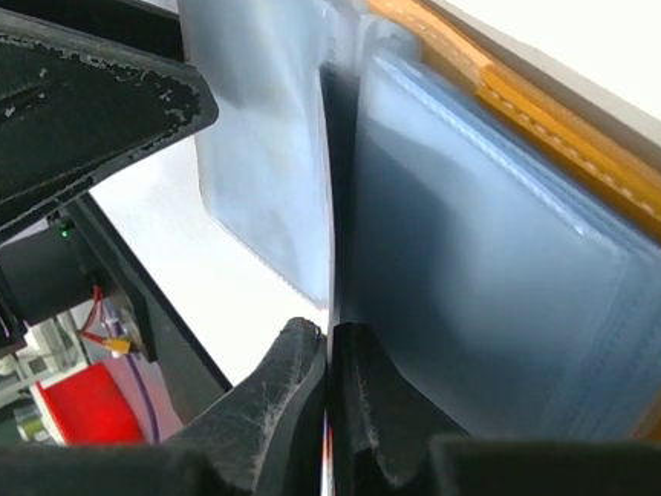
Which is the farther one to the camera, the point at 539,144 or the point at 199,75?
the point at 199,75

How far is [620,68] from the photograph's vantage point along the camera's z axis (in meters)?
0.085

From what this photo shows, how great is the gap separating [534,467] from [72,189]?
0.471 ft

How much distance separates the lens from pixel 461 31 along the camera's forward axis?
10.5 centimetres

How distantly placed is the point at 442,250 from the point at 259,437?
50mm

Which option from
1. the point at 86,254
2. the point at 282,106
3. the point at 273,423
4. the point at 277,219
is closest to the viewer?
the point at 273,423

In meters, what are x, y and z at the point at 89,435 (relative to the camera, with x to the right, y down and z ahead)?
(-0.275, 0.215, 0.756)

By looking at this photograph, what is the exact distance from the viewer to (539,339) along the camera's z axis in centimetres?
10.4

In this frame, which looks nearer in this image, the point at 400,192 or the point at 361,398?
the point at 361,398

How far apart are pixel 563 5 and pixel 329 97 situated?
5.0cm

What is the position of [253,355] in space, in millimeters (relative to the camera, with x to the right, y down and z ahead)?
(-33, 46, 281)

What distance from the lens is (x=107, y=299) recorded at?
50.6 cm

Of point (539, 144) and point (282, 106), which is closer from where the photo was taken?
point (539, 144)

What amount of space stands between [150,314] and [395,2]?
36.1 centimetres

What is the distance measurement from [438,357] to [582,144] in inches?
2.06

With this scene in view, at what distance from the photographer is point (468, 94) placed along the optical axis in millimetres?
105

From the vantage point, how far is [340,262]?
0.139m

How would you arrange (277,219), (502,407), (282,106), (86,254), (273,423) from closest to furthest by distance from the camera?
1. (273,423)
2. (502,407)
3. (282,106)
4. (277,219)
5. (86,254)

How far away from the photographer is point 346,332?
12.9 cm

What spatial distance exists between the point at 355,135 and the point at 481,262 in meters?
0.034

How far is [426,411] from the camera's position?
9.0 centimetres

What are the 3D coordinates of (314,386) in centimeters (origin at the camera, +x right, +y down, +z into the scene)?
(-0.2, 2.2, 10.5)

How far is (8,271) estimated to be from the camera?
45.9 cm
